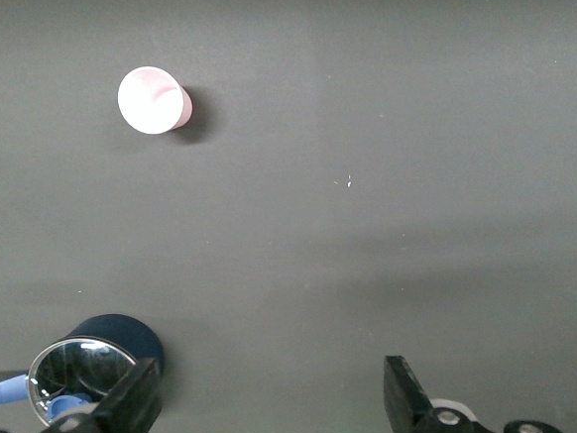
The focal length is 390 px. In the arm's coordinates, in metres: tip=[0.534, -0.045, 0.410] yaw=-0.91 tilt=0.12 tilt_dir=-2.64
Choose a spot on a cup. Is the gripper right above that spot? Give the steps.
Cup: at (154, 104)
Going straight down, the gripper lands at: (295, 222)
Error right in the image ≈ -0.170 m
Error up in the image ≈ 0.163 m
Image right, in the arm's axes = (cos(yaw), sin(yaw)) = (cos(-0.91), sin(-0.91)) = (0.614, -0.790)
Image up, in the arm's axes = (-sin(yaw), cos(yaw)) = (0.790, 0.614)
Move = error right · image right + error up · image up = -0.170 · (0.614, -0.790) + 0.163 · (0.790, 0.614) = (0.024, 0.234) m
Goal = tip + move = (0.534, -0.045) + (0.024, 0.234) = (0.558, 0.189) m
Length of the move = √(0.024² + 0.234²) = 0.235 m
Lined up (within 0.02 m)? 0.235 ≥ 0.02, so no
